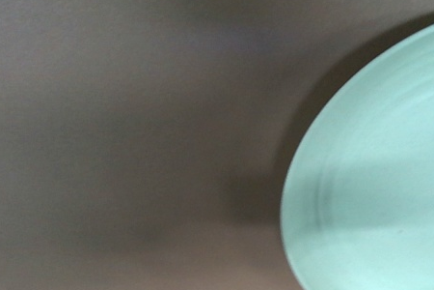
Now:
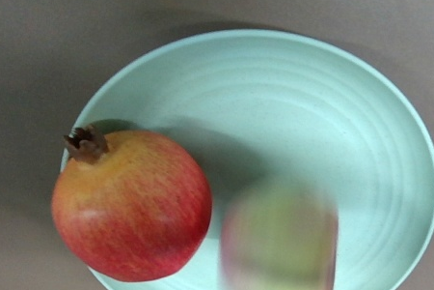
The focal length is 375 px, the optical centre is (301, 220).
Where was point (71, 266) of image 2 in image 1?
out of view
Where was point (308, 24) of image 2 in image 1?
out of view
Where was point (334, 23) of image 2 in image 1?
out of view
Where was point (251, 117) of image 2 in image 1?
out of view
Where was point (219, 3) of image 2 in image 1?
[407, 0]
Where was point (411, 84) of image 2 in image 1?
out of view
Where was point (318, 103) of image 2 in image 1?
out of view
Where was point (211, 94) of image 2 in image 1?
[407, 96]
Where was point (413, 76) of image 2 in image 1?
out of view
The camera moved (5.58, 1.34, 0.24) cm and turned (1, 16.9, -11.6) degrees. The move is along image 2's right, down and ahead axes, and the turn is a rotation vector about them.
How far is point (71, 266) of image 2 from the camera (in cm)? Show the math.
Same point in image 1: out of view, so can't triangulate
Depth ≈ 26.2 cm
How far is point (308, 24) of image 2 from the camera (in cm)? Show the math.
Same point in image 1: out of view, so can't triangulate
Depth ≈ 18.7 cm
